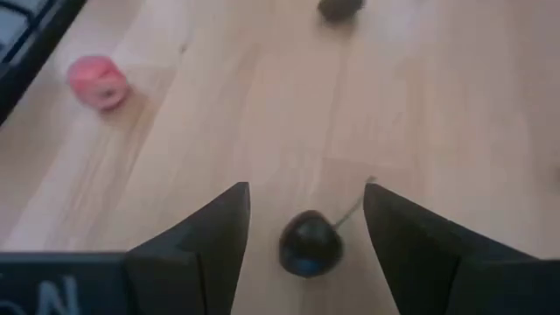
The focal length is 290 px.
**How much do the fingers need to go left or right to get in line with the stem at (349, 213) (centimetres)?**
right 1.8 centimeters

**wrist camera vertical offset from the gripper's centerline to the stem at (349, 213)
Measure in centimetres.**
down 0.9 centimeters

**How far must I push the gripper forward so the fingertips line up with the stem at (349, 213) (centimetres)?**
1.0 centimeters

